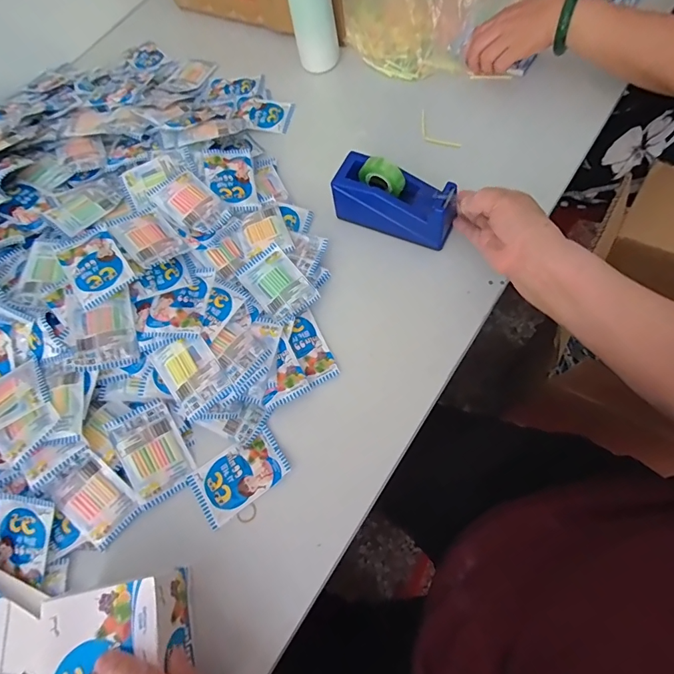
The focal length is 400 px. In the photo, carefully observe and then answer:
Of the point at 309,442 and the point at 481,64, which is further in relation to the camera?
the point at 481,64

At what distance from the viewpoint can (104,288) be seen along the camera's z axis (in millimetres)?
459

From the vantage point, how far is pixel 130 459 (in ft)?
1.421

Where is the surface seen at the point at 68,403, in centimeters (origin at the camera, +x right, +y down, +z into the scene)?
(-28.8, 7.1, 42.9)

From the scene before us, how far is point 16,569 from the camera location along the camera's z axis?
1.325 ft

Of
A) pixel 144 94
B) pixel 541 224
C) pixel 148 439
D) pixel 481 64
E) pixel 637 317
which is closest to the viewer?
pixel 637 317

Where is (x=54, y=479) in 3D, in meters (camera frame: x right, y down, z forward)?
(-0.299, 0.151, 0.423)

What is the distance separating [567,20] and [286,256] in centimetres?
46.9

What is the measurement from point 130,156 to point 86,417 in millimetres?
377

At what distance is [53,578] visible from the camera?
1.345ft

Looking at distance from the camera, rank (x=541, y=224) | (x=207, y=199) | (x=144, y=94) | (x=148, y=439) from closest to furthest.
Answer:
(x=541, y=224)
(x=148, y=439)
(x=207, y=199)
(x=144, y=94)

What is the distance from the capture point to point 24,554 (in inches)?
16.07

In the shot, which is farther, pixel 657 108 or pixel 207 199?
pixel 657 108

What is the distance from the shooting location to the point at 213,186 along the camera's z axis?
54.2 cm

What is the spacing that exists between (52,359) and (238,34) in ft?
2.370

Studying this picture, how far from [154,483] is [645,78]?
0.755 meters

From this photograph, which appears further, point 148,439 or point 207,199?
point 207,199

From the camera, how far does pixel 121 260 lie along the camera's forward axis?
1.556 ft

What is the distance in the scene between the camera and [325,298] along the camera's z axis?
0.495 m

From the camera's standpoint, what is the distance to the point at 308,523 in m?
0.409

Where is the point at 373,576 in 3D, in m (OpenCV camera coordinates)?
(0.086, 0.559, 0.935)

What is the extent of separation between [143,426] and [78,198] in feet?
1.101

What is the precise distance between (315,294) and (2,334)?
352 mm
